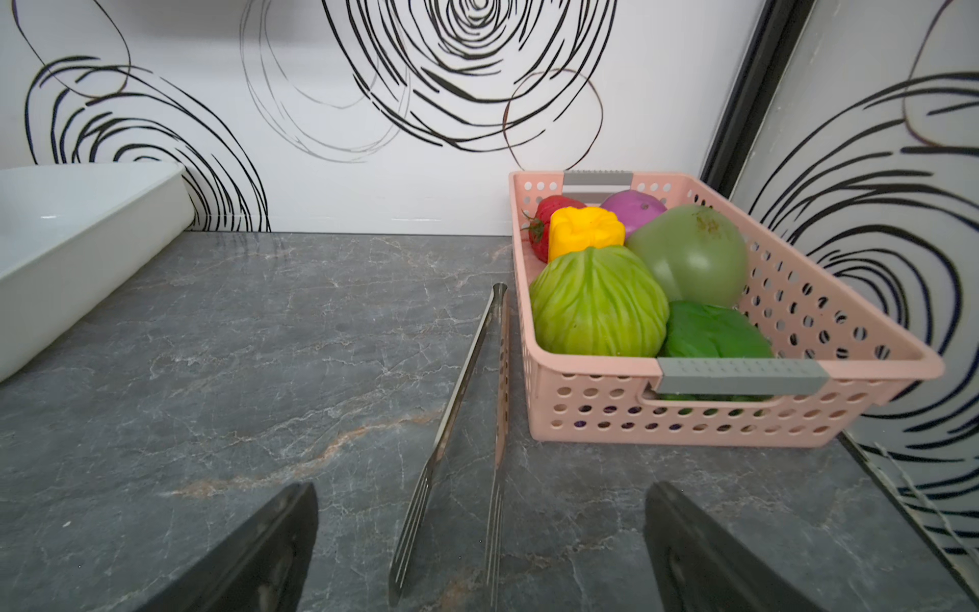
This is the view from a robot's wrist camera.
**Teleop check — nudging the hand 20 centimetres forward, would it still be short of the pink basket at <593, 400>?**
Nope.

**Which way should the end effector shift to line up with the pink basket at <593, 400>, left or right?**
Right.

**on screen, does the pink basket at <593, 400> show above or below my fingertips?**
Above.

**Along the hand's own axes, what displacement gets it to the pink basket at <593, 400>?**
6.4 centimetres to the right, 4.5 centimetres down, 9.0 centimetres forward.

